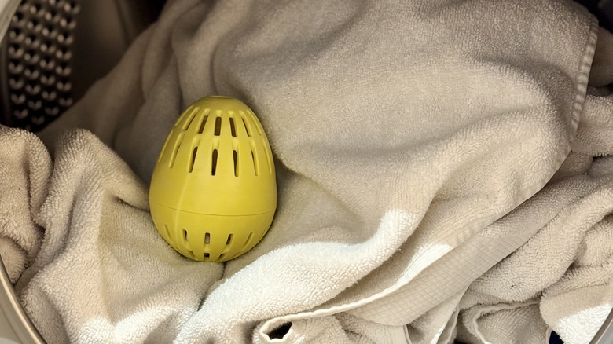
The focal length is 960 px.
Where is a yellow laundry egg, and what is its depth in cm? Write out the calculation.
Location: (214, 182)
Opposite edges: (206, 261), (223, 97)
Size in the image = √((223 − 206)² + (261 − 97)²) = 165 px
Actual size ≈ 9.3 cm
Distance from the camera = focal length × actual size / size in the image = 960 × 9.3 / 165 = 54.1 cm
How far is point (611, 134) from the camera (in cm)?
52.6
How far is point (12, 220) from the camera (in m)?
0.51
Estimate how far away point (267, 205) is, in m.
0.55
